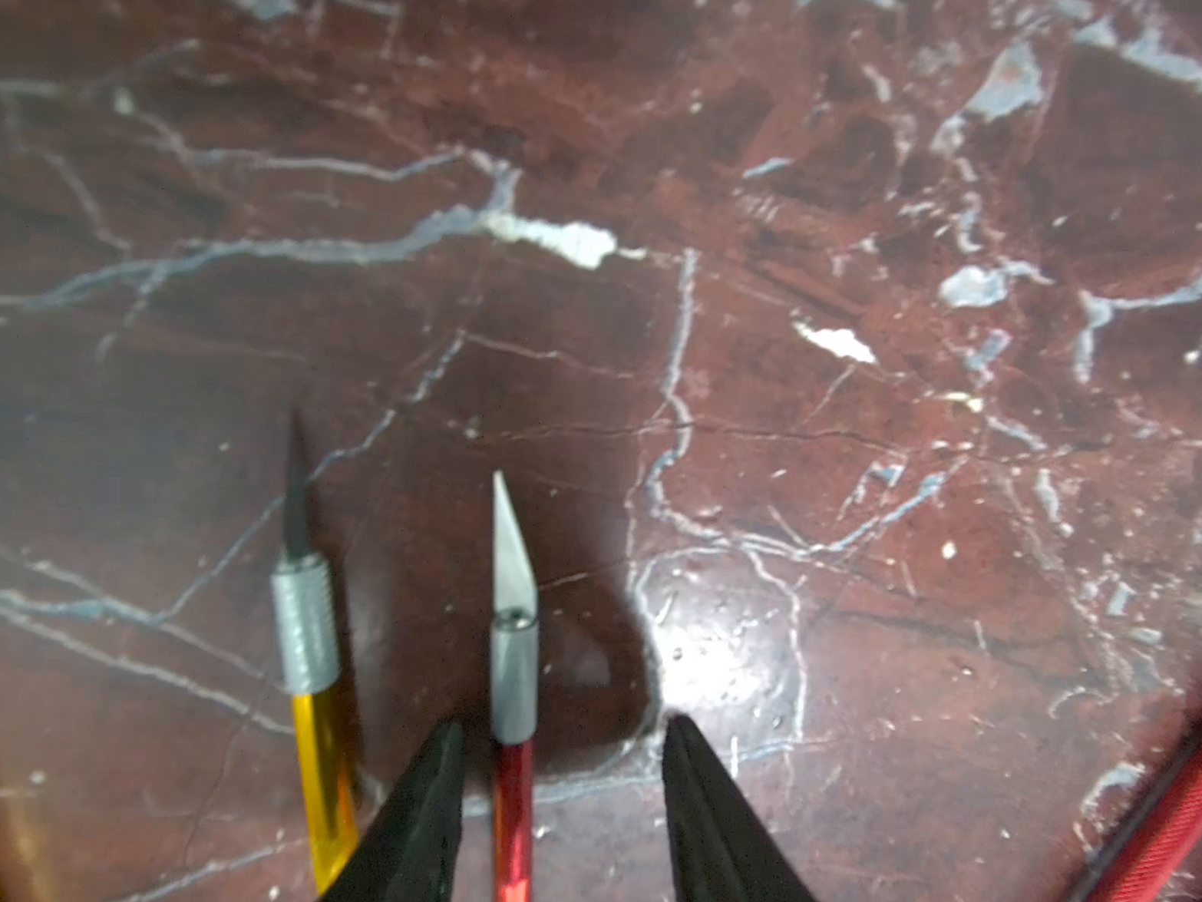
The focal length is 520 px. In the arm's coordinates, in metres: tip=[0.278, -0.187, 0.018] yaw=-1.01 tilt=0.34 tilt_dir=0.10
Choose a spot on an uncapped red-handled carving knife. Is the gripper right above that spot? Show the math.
Uncapped red-handled carving knife: at (511, 680)
Going straight down, the gripper lands at: (557, 723)
Gap right in the image: about -0.009 m
Gap up in the image: about 0.014 m
Image right, in the arm's axes = (cos(yaw), sin(yaw)) = (cos(-1.01), sin(-1.01)) = (0.532, -0.847)
Image up, in the arm's axes = (-sin(yaw), cos(yaw)) = (0.847, 0.532)
Move = gap right * image right + gap up * image up = -0.009 * (0.532, -0.847) + 0.014 * (0.847, 0.532) = (0.007, 0.015) m
New position = tip + move = (0.278, -0.187) + (0.007, 0.015) = (0.285, -0.172) m
Length of the move = sqrt(0.007^2 + 0.015^2) = 0.017 m
Lined up (within 0.02 m)? 0.017 < 0.02, so yes
